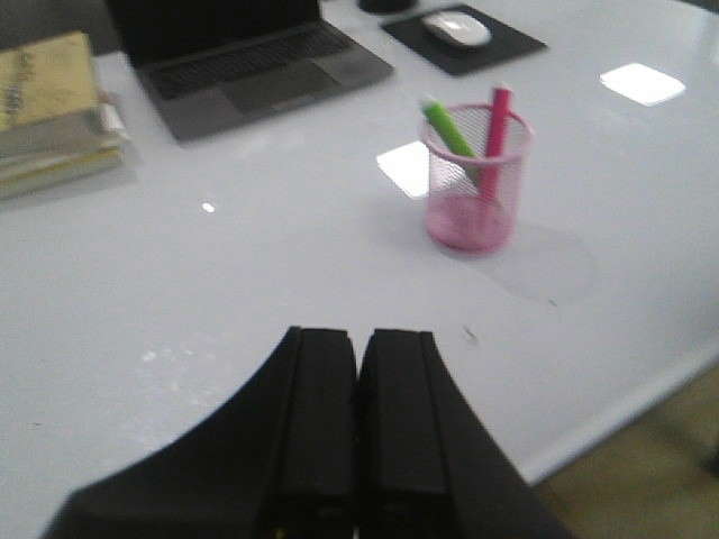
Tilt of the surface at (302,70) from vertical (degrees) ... 88
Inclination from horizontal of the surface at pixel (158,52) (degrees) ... 78
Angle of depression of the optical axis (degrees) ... 45
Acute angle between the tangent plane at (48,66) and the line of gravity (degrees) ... 86
